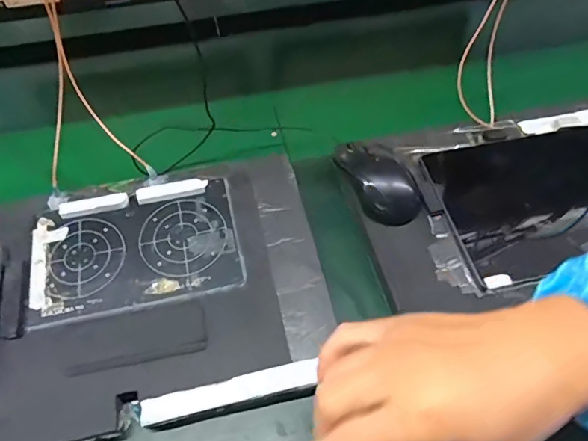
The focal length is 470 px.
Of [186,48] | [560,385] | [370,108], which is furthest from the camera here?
[186,48]

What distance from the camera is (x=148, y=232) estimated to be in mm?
479

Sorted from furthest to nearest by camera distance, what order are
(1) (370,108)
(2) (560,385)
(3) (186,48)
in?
(3) (186,48) → (1) (370,108) → (2) (560,385)

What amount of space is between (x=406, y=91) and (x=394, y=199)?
22.3 centimetres

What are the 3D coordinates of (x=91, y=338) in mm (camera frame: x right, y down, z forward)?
(-187, 108, 421)

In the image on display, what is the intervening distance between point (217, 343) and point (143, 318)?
7.4 centimetres

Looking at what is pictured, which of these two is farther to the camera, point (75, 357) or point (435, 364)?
point (75, 357)

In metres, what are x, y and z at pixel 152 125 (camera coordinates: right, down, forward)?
(-0.187, -0.126, 0.606)

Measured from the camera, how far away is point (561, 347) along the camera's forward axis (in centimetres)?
25.6

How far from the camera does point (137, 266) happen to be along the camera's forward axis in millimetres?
459

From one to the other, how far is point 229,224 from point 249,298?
0.084 metres

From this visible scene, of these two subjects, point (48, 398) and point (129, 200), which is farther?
point (129, 200)

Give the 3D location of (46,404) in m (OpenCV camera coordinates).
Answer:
(-0.212, 0.158, 0.390)

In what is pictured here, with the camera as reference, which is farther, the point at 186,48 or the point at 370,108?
the point at 186,48

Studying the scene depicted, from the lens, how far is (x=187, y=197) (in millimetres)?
501

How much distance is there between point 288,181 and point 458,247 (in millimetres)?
190

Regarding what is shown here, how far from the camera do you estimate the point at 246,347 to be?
423mm

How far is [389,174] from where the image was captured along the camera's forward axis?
1.645 feet

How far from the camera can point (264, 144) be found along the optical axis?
601 mm

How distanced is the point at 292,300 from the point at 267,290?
2.7cm

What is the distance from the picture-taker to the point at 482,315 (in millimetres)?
275

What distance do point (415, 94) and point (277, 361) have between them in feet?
1.369

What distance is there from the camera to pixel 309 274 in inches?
18.09
